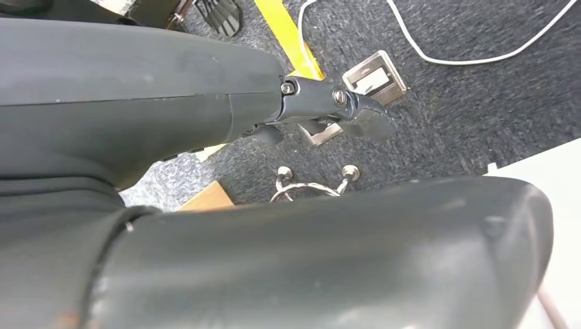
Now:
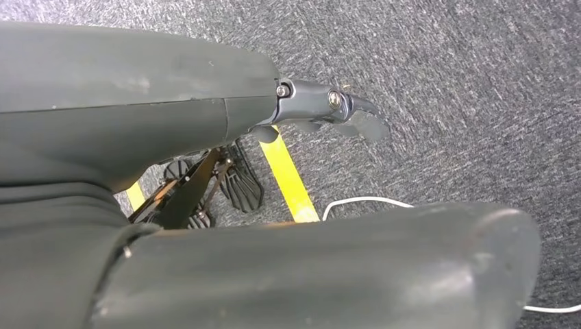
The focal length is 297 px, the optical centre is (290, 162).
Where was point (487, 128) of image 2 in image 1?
out of view
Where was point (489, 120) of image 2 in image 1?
out of view
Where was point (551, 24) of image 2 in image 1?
out of view
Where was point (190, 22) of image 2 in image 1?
out of view
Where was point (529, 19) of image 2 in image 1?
out of view
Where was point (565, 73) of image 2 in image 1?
out of view
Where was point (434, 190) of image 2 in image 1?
out of view
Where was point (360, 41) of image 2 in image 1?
out of view
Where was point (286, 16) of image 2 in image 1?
out of view
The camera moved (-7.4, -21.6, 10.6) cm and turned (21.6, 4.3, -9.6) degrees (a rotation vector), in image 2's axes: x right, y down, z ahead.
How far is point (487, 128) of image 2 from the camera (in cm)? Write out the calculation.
Same point in image 1: out of view, so can't triangulate
Estimated depth ≈ 55.6 cm
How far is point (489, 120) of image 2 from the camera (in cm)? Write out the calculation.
Same point in image 1: out of view, so can't triangulate
Estimated depth ≈ 55.5 cm
